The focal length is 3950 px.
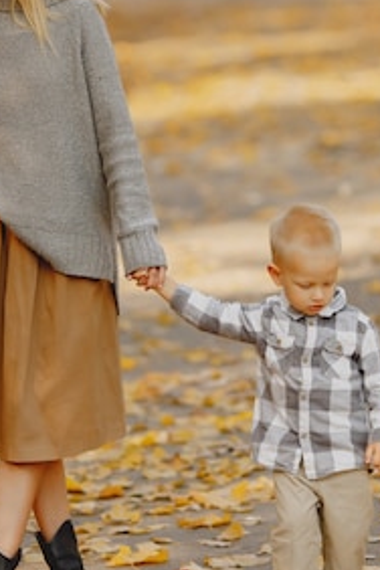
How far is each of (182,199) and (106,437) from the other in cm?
1449

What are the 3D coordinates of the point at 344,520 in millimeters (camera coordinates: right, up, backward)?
(365, -556, -9346)

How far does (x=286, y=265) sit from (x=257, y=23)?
36.3 metres

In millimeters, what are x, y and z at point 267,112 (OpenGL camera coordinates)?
(621, 1378, -31460)

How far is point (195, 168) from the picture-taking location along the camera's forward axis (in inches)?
1046

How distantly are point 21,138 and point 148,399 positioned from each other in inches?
216

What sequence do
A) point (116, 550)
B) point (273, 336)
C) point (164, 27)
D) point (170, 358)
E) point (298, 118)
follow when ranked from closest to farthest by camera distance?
point (273, 336) < point (116, 550) < point (170, 358) < point (298, 118) < point (164, 27)

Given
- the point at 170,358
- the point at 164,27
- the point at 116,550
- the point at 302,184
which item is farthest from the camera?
the point at 164,27

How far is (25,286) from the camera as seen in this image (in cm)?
973

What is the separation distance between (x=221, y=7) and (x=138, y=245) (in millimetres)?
40875

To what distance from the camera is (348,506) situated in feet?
30.7

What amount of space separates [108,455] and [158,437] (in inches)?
14.6

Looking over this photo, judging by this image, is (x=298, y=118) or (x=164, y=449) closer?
(x=164, y=449)

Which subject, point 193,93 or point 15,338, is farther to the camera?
point 193,93

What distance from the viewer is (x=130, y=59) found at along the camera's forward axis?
39.3m

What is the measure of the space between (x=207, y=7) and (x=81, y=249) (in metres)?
41.0

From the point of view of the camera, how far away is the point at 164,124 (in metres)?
30.7

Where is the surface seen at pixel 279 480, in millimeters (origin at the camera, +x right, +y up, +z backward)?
(214, -464, -9406)

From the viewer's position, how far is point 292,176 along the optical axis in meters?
25.4

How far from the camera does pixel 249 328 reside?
372 inches

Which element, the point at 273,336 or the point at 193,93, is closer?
the point at 273,336

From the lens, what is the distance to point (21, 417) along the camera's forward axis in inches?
381

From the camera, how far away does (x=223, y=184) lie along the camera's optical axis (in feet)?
82.5
